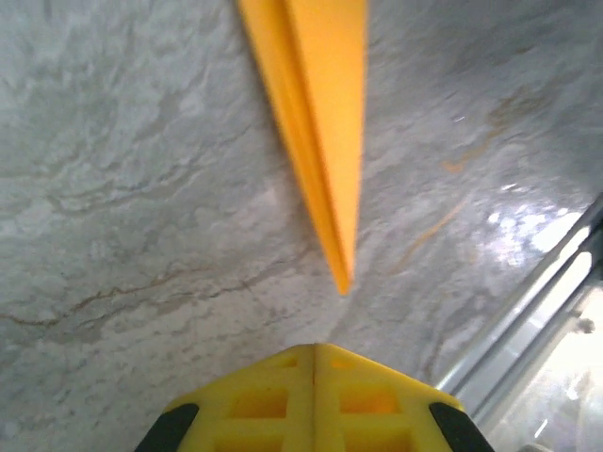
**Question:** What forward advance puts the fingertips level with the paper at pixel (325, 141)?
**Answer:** approx. 0.018 metres

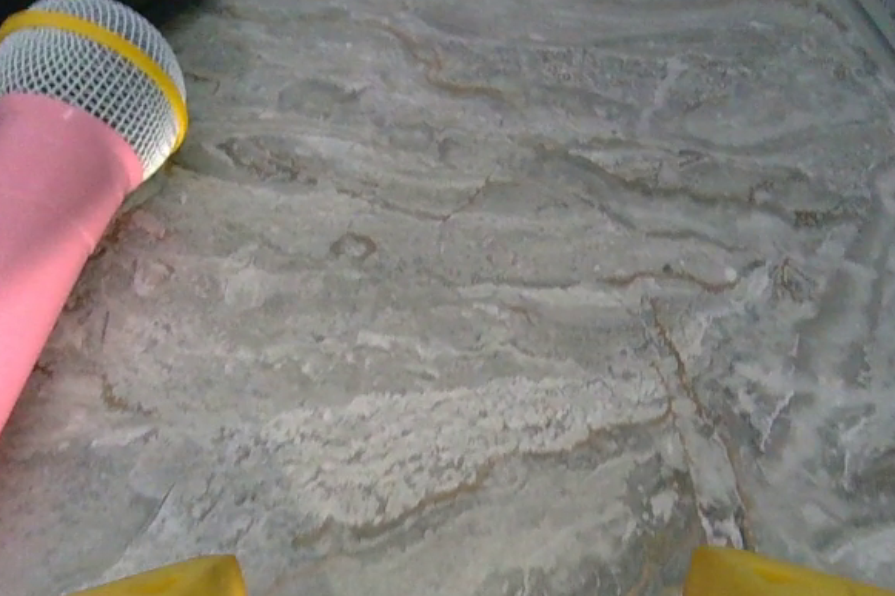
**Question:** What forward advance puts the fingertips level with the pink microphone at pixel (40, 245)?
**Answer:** approx. 0.080 metres

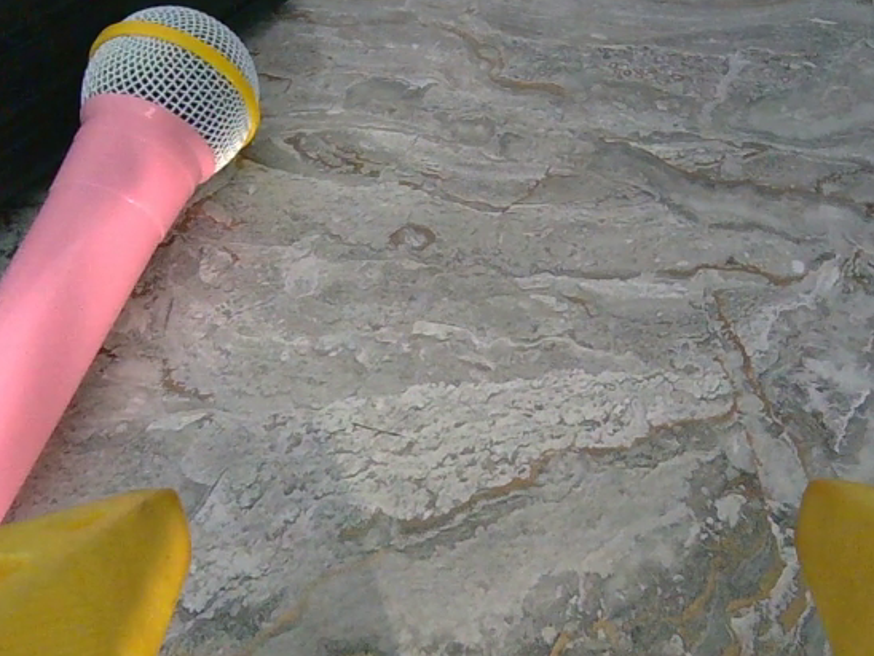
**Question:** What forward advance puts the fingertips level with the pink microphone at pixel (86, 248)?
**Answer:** approx. 0.078 metres

